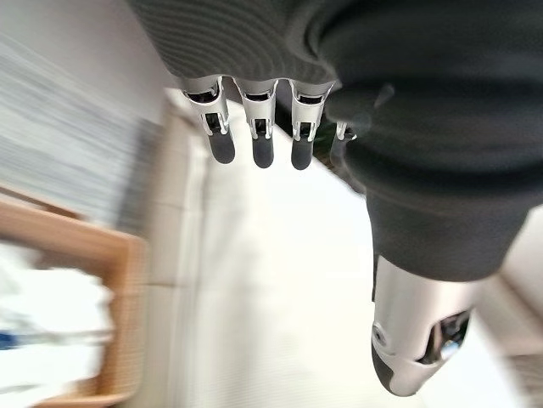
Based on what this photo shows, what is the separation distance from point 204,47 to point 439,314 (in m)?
0.10

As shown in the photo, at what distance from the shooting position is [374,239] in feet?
0.24

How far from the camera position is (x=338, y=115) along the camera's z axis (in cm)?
6.1

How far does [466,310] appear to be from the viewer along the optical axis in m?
0.07

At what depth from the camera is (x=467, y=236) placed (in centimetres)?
5.7

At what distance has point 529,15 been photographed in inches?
1.50

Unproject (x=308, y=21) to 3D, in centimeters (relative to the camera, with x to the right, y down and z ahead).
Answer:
(0.7, -4.2, 5.6)

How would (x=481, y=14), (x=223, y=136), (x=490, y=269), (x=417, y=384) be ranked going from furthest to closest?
(x=223, y=136) → (x=417, y=384) → (x=490, y=269) → (x=481, y=14)

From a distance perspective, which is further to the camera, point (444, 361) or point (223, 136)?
point (223, 136)

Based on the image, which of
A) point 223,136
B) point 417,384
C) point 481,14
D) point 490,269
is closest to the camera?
point 481,14

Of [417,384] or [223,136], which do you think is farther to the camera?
[223,136]

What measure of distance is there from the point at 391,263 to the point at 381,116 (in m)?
0.04

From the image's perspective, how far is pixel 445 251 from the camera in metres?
0.06

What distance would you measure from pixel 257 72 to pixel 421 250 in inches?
2.64

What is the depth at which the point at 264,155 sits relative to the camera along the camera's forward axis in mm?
197

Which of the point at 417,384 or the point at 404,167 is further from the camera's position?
the point at 417,384

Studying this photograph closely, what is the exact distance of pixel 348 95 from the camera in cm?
5.8

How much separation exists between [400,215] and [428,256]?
0.038ft

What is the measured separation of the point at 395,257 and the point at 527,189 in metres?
0.03

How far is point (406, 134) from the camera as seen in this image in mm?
52

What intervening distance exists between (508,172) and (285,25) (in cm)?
5.6

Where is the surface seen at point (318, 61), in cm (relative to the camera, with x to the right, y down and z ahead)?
(1.0, -3.9, 6.6)

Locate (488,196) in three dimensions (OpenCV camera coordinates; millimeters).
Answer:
(40, -4, 50)
